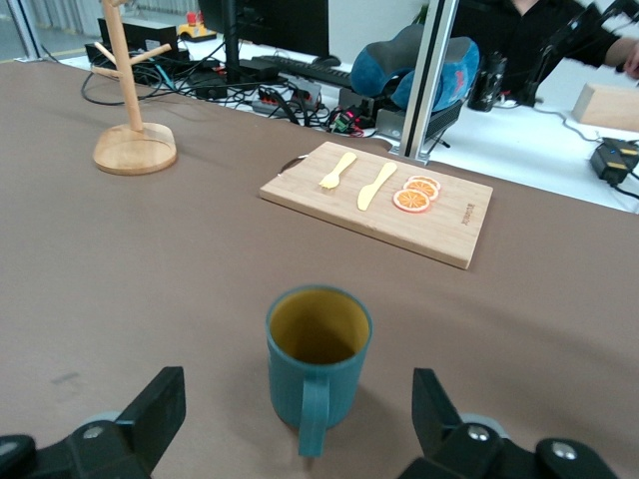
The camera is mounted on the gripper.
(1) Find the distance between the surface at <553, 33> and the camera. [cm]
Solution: about 115.0 centimetres
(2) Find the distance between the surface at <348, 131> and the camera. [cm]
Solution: about 88.4 centimetres
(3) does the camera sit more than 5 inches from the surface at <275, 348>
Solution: yes
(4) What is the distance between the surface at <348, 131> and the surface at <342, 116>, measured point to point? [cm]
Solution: about 4.0 centimetres
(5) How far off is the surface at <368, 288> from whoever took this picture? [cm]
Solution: about 47.0 centimetres
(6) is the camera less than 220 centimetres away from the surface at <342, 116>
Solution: yes
